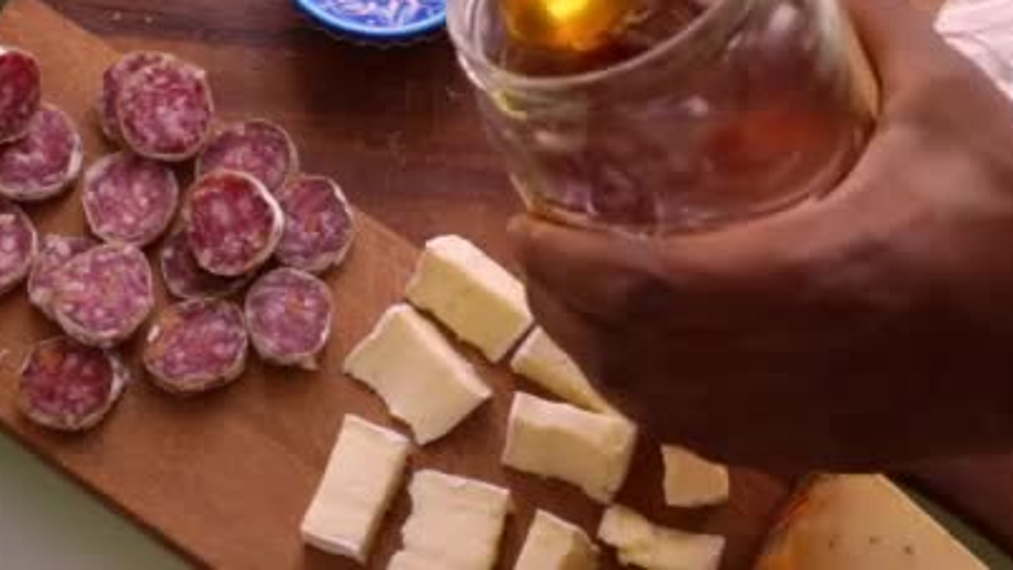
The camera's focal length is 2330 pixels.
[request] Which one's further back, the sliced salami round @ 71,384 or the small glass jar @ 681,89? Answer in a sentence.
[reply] Between the sliced salami round @ 71,384 and the small glass jar @ 681,89, the object deeper in the scene is the sliced salami round.
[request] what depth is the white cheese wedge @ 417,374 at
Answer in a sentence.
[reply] The estimated depth of the white cheese wedge @ 417,374 from the camera is 27.6 in.
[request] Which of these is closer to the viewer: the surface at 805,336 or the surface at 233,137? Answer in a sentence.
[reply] Between the surface at 805,336 and the surface at 233,137, the one closer to the camera is the surface at 805,336.
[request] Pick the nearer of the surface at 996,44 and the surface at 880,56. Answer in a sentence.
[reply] For the surface at 996,44 versus the surface at 880,56, closer to the camera is the surface at 880,56.
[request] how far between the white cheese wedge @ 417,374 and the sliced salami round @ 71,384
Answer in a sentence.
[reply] Measured in 3D, the distance from the white cheese wedge @ 417,374 to the sliced salami round @ 71,384 is 4.1 in.
